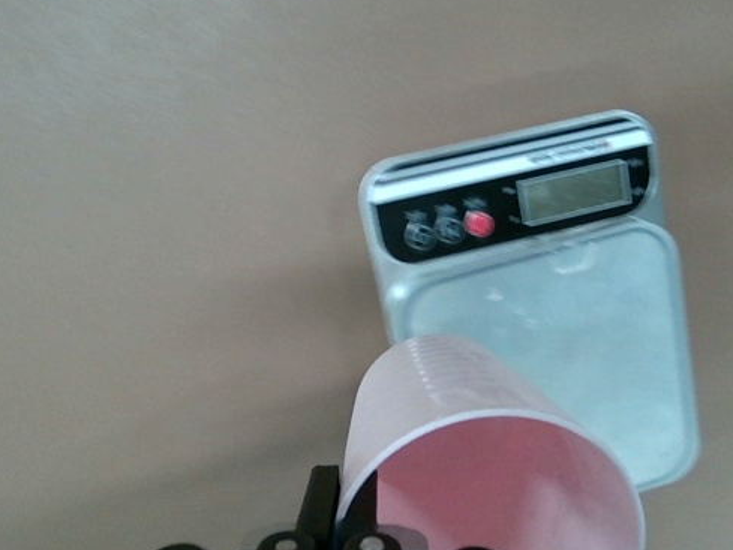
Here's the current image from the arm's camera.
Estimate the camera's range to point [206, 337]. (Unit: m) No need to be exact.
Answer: around 0.30m
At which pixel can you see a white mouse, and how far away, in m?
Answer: I don't see any white mouse in this image.
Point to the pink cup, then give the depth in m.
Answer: [495, 504], 0.19m
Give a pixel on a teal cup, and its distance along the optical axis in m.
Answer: The camera can't see the teal cup from here.
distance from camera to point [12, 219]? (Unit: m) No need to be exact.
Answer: around 0.27m
